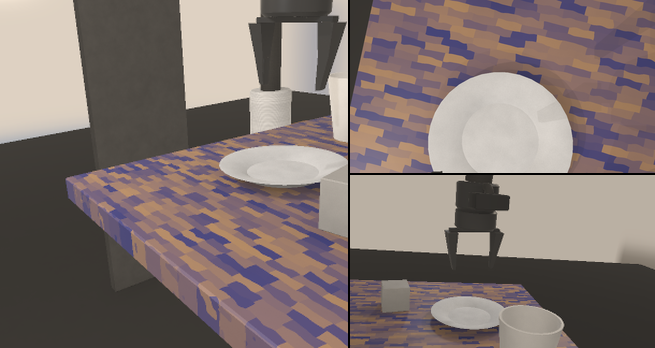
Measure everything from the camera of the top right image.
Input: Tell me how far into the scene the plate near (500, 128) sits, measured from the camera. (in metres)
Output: approx. 0.204 m
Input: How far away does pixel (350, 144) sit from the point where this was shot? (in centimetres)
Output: approx. 21.4 cm
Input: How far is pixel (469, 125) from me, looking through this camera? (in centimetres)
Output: approx. 20.5 cm
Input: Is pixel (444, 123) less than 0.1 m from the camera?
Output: no
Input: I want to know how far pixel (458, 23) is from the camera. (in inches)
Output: approx. 8.2 in
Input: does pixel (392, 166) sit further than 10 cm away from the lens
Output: yes
